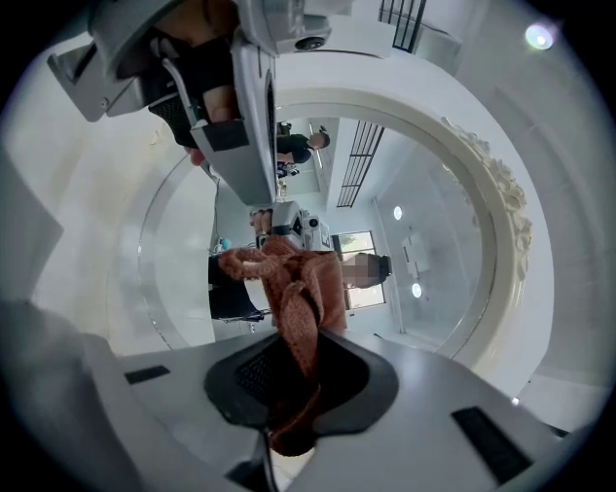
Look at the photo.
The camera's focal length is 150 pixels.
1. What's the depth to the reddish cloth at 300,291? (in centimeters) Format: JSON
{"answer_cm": 9.1}
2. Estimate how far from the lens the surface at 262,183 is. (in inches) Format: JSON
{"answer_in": 3.4}
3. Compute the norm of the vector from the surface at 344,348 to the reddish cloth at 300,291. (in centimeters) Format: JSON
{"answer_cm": 4.3}
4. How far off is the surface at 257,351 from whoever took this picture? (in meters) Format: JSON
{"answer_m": 0.061}
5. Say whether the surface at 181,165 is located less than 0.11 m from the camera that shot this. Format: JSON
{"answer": false}
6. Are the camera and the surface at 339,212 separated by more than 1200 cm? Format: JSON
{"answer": false}
